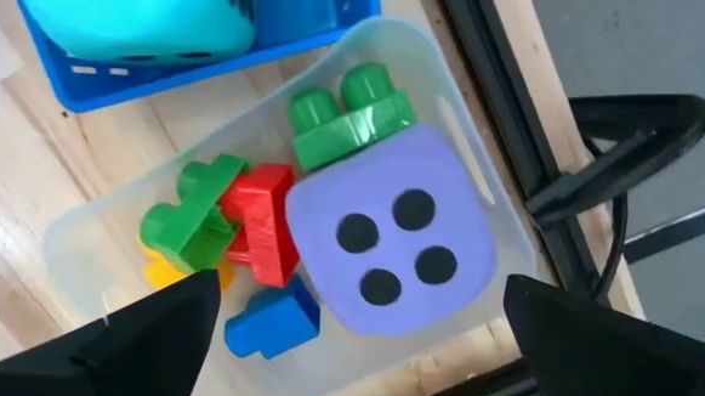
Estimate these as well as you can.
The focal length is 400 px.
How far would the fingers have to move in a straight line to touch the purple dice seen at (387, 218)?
Distance is 58 millimeters.
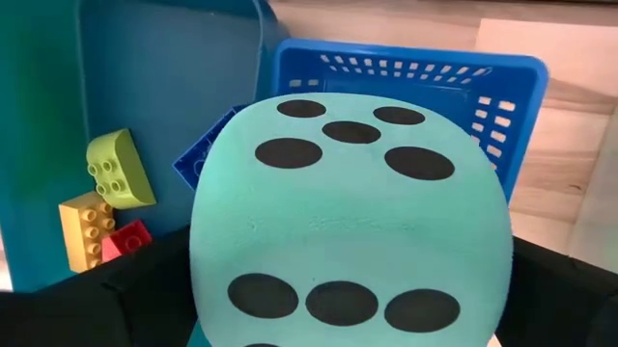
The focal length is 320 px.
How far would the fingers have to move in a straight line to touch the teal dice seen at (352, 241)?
Distance is 39 millimeters.
